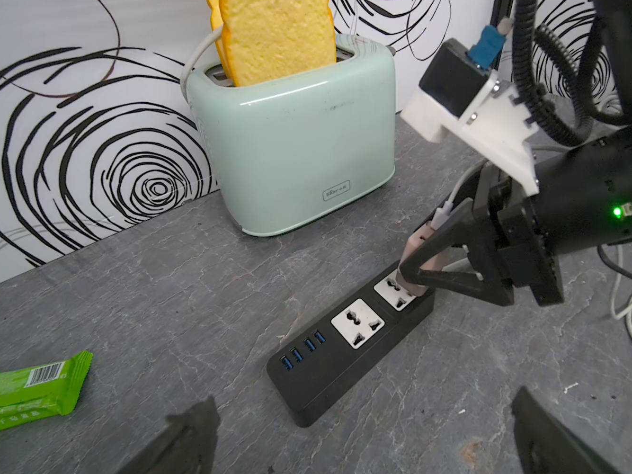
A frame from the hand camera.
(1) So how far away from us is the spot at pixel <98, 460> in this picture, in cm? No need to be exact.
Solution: 26 centimeters
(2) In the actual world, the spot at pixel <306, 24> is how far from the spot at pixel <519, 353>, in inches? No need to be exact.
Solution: 13 inches
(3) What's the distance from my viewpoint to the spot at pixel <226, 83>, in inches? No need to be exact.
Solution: 13 inches
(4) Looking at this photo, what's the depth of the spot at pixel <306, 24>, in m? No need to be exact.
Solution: 0.29 meters
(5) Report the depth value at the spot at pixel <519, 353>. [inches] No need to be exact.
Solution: 10 inches
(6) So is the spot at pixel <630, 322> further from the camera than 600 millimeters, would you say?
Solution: No
